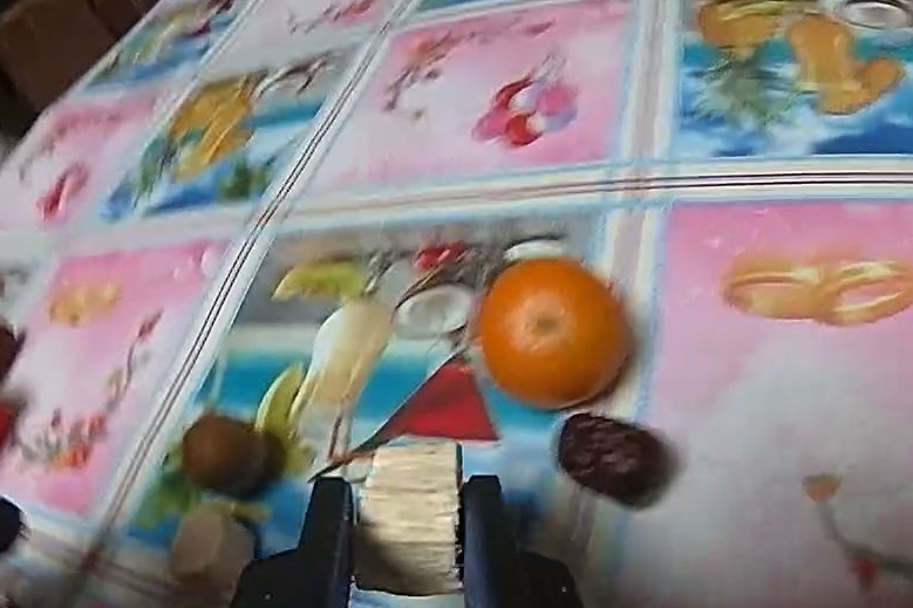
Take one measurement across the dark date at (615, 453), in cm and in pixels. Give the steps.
Actual size ≈ 1.7 cm
Endpoints: (597, 496), (630, 422)
Apparent size = √((630 - 597)² + (496 - 422)²) = 81 px
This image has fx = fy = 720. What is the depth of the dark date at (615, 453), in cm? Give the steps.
Depth = focal length × actual size / apparent size = 720 × 1.7 / 81 = 15.1 cm
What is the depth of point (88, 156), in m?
0.428
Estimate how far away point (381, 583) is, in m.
0.116
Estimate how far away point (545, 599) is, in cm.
8.8
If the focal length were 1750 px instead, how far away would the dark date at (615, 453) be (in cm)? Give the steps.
Depth = focal length × actual size / apparent size = 1750 × 1.7 / 81 = 36.7 cm
